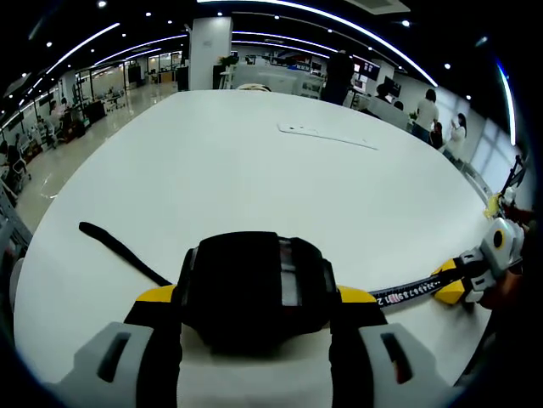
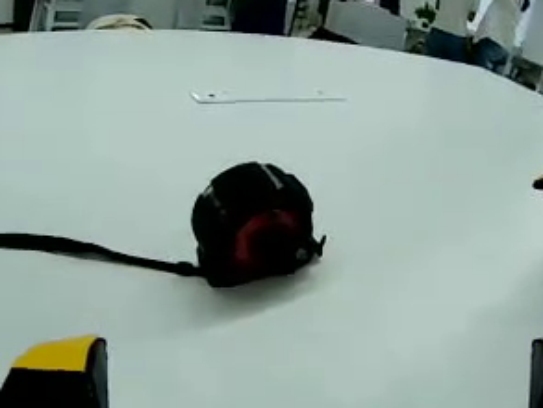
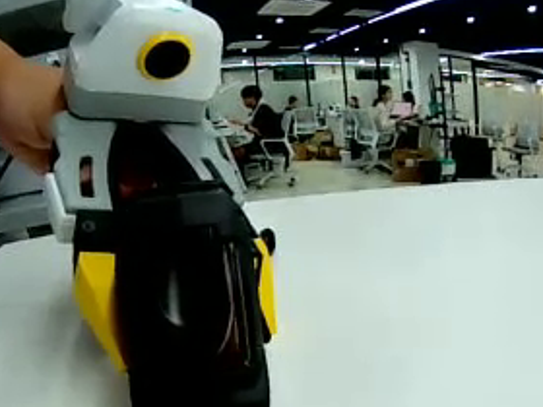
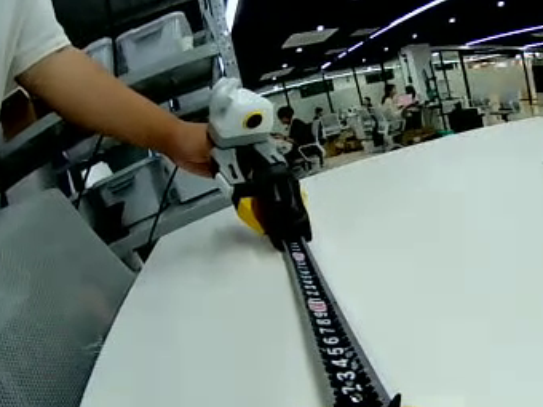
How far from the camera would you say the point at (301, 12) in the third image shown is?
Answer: around 215.1 in
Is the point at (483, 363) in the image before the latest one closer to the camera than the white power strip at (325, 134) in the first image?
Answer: yes
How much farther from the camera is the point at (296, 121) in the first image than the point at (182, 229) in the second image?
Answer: 4.6 in
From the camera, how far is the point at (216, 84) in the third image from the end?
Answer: around 27.3 in
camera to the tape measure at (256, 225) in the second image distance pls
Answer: around 10.3 in
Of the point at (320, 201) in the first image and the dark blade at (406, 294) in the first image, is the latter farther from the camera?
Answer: no
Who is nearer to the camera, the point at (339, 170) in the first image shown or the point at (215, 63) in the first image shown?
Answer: the point at (339, 170) in the first image shown
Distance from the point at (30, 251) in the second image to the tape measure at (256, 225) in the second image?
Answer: around 7.5 in
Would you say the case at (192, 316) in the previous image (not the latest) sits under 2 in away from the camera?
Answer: no
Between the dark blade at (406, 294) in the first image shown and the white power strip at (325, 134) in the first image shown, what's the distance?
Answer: around 15.6 in
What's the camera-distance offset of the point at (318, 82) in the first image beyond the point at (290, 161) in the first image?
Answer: around 86.1 in
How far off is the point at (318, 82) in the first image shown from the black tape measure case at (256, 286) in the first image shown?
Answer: around 134.2 in
